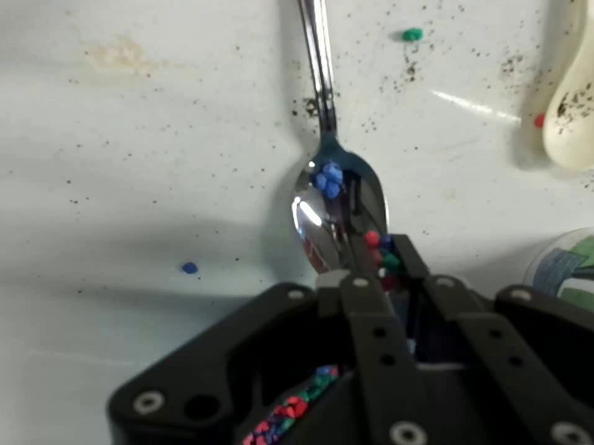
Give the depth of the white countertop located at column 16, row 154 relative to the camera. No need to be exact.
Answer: 7in
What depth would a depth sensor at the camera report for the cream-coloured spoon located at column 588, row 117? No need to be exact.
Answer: 8in
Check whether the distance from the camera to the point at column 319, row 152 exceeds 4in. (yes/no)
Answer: Yes
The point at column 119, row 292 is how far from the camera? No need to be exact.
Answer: 9in
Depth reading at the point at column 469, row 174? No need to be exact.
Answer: 8in
